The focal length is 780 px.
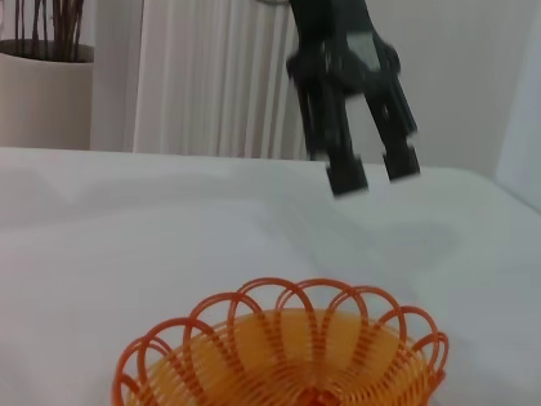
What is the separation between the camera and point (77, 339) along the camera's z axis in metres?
0.43

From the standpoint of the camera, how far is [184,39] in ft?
5.00

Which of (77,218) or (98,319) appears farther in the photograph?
(77,218)

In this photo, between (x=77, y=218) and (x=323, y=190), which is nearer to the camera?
(x=77, y=218)

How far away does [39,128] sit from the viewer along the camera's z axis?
79.29 inches

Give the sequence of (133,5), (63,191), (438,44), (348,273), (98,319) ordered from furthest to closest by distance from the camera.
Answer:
1. (133,5)
2. (438,44)
3. (63,191)
4. (348,273)
5. (98,319)

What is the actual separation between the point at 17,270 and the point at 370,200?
32.8cm

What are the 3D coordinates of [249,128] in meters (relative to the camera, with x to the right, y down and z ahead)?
(-0.044, -0.155, 1.614)

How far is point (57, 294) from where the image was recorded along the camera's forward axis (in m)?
0.48

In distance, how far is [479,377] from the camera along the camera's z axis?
0.44 meters

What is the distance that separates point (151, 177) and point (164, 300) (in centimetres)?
23.3

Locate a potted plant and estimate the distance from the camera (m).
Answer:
(35, 67), 1.954 m

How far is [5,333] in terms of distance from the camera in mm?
433

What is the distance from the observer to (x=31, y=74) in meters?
1.96

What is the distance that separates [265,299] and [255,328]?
0.10 m

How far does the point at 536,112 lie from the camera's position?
76.0 cm

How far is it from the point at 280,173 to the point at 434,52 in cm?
37.0

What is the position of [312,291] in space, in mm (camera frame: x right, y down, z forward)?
(28, 59, 518)
